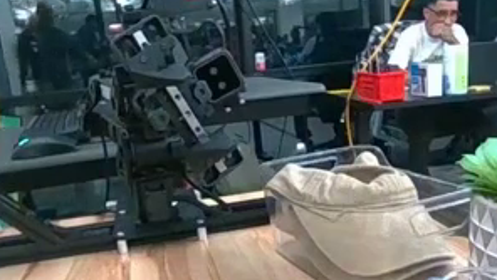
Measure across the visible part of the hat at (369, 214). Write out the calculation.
Physical size ≈ 16.4 cm
Endpoints: (278, 229), (423, 206)
Size in pixels = √((423 - 278)² + (229 - 206)²) = 147 px
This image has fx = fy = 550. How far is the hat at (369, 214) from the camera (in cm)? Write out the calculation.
Distance = focal length · physical size / size in pixels = 550 · 16.4 / 147 = 61.4 cm
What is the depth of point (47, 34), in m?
3.564
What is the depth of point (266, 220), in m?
0.805
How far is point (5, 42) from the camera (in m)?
3.524
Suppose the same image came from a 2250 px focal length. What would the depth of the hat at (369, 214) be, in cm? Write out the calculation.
Distance = focal length · physical size / size in pixels = 2250 · 16.4 / 147 = 251.0 cm
